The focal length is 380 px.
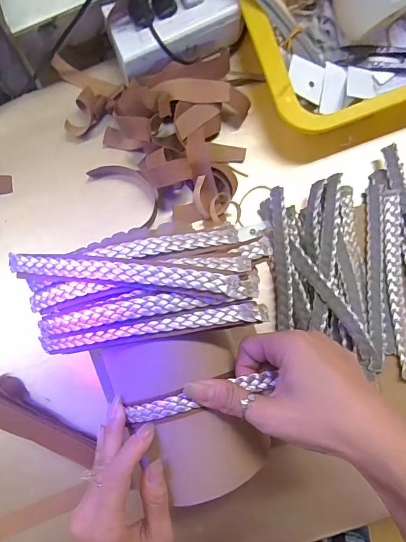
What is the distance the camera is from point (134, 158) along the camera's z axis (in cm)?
42.1

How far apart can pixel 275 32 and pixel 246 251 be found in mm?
233

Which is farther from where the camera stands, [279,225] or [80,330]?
[279,225]

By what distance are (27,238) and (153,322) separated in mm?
220

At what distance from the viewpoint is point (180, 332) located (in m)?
0.26

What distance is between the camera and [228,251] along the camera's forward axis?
11.22 inches

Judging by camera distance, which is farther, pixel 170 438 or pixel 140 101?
pixel 140 101

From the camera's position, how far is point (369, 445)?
220mm

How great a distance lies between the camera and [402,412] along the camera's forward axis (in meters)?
0.36

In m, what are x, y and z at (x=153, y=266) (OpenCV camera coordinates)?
(-0.034, 0.000, 0.258)

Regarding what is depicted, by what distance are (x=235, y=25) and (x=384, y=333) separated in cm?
32.6

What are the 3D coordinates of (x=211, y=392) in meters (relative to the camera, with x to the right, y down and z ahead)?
(0.005, 0.085, 0.254)

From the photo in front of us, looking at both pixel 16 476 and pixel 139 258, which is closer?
pixel 139 258

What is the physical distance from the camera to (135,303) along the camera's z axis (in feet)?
0.84

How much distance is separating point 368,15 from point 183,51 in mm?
166

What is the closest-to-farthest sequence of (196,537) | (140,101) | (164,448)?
(164,448), (196,537), (140,101)

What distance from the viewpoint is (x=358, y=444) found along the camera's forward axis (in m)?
0.22

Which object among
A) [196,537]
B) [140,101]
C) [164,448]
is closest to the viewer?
[164,448]

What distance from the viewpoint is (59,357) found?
0.37 meters

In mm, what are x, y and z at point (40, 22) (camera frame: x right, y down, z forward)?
(-167, -243, 414)

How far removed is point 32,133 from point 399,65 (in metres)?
0.37

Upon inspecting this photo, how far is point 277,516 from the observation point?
1.127 feet

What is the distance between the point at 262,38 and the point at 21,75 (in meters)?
0.24
